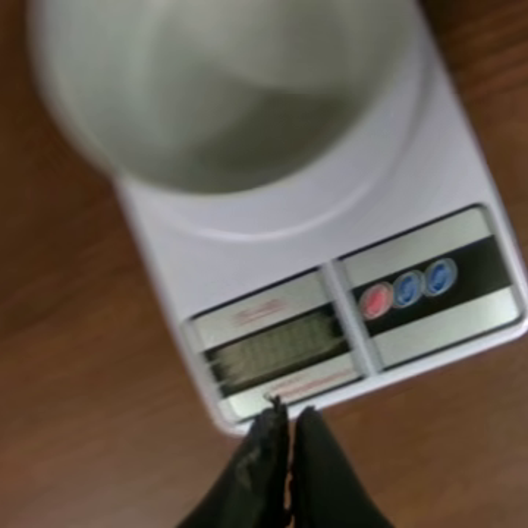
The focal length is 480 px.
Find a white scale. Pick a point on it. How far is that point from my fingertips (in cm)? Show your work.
Where the fingertips would meet: pixel (295, 433), depth: about 9.5 cm
White scale: pixel (339, 276), depth: about 20.9 cm
Ahead = object depth - fingertip depth = 20.9 - 9.5 = 11.4 cm
Right of the fingertips: about 1.8 cm
Down from the fingertips: about -2.9 cm
Straight-line distance = sqrt(ahead^2 + right^2 + down^2) = sqrt(11.4^2 + 1.8^2 + (-2.9)^2) = 11.9 cm
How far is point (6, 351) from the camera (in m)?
0.25
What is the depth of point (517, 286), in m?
0.20
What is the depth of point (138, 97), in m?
0.19
